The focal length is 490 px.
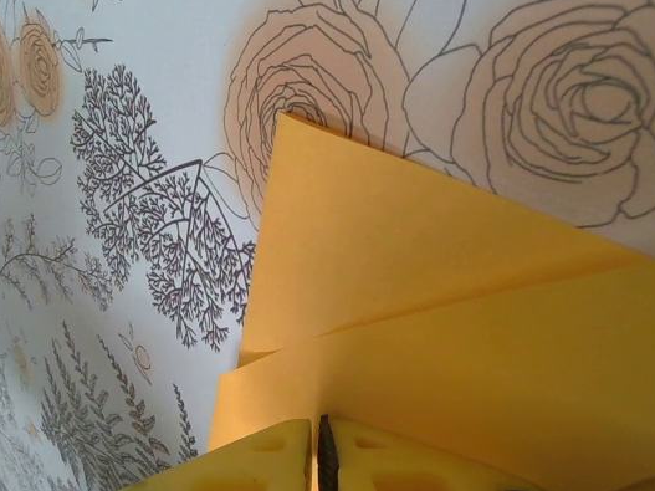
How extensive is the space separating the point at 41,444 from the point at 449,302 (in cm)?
24.6

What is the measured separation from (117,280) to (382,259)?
0.094 meters

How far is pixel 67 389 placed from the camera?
18.9cm

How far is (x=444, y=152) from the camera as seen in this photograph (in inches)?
2.59

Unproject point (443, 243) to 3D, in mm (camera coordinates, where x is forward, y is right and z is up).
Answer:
(69, 16, 0)

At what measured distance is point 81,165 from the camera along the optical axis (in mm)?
137

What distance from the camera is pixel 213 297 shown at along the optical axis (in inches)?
4.28

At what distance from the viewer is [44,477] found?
246 mm

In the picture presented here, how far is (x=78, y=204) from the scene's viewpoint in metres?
0.144

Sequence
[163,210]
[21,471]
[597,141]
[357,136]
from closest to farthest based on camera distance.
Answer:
[597,141] < [357,136] < [163,210] < [21,471]

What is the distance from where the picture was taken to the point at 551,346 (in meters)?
0.061

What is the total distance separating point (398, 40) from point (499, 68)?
0.015m

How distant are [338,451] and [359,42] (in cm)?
6.2

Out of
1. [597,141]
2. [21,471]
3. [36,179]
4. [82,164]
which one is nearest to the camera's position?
[597,141]

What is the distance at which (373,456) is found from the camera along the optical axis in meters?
0.072

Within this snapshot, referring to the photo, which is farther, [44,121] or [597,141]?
[44,121]

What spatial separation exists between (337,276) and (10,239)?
0.568 ft

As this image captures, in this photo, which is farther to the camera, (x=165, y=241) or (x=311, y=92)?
(x=165, y=241)

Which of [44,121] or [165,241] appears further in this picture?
[44,121]

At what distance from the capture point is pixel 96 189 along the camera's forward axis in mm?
134

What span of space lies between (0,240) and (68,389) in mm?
72

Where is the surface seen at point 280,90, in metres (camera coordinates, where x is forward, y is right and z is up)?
(0.082, -0.008, 0.026)

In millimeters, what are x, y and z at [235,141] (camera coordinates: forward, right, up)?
(92, -18, 20)
